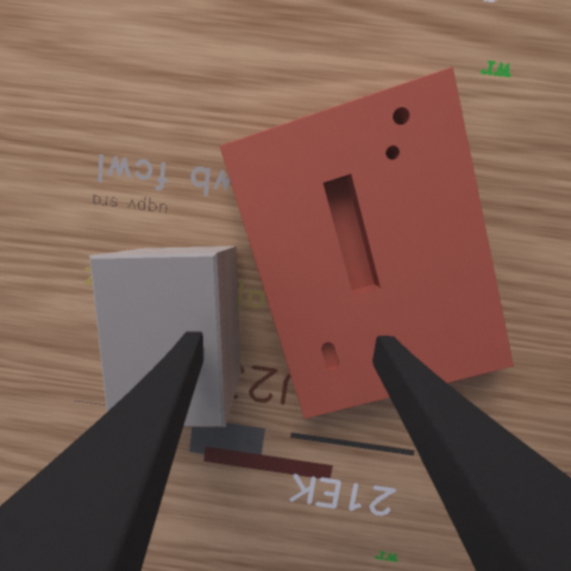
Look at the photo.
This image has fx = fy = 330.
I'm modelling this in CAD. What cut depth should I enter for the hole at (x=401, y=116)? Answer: ~0.3 in.
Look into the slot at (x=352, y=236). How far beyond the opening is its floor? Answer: ~0.4 in.
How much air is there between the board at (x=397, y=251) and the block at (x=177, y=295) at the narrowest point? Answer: ~0.3 in.
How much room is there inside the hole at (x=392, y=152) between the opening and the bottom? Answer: ~0.4 in.
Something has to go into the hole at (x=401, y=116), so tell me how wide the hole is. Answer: ~0.3 in.
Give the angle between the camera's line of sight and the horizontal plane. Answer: ~81°.
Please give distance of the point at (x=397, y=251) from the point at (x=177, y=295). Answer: ~3.9 in.
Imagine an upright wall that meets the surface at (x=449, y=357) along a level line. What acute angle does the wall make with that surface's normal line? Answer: ~0°.
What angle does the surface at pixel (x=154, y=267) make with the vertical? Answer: ~90°.
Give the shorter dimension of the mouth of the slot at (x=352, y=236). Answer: ~0.5 in.
